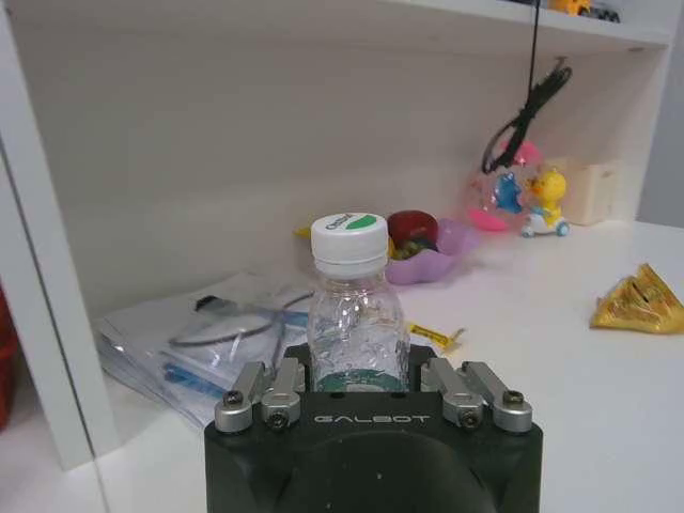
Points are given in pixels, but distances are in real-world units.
the spot at [292, 183] ↔ the spot at [25, 136] distance: 38 cm
camera-to-spot at [636, 107] distance: 80 cm
farther of the spot at [25, 136] and the spot at [83, 418]: the spot at [83, 418]
measured depth of the spot at [109, 199]: 47 cm
the spot at [292, 183] z-depth: 59 cm
dist the spot at [636, 107] to the spot at [109, 199]: 93 cm
distant one of the spot at [297, 222], the spot at [91, 470]: the spot at [297, 222]
